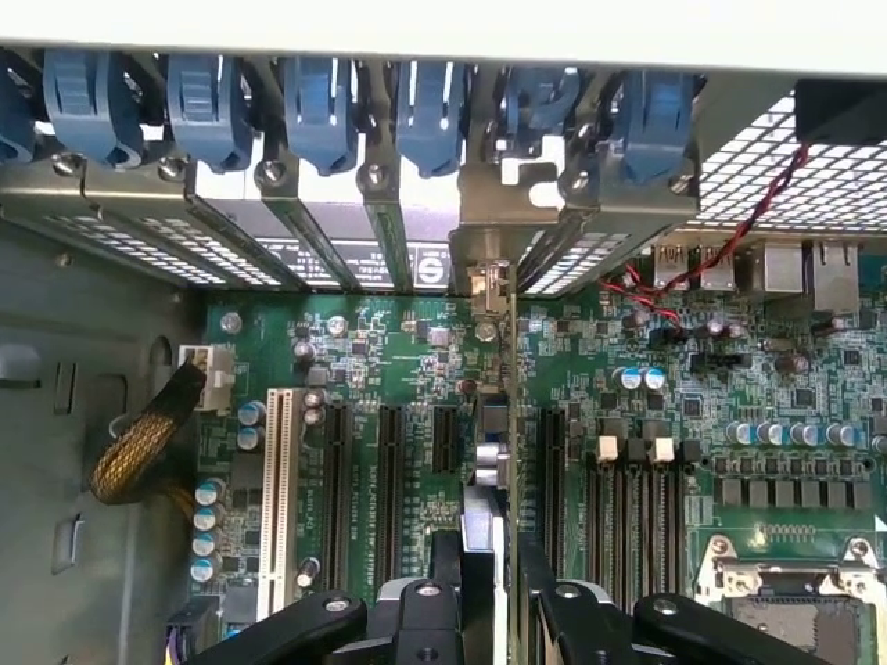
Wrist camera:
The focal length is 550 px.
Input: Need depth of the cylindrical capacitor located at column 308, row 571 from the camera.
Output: around 203 millimetres
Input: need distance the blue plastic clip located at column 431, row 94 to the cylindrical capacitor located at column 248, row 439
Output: around 155 millimetres
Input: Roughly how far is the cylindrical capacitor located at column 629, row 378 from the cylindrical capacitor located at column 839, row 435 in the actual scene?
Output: around 85 millimetres
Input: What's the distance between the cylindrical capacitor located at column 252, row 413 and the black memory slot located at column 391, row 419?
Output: around 53 millimetres
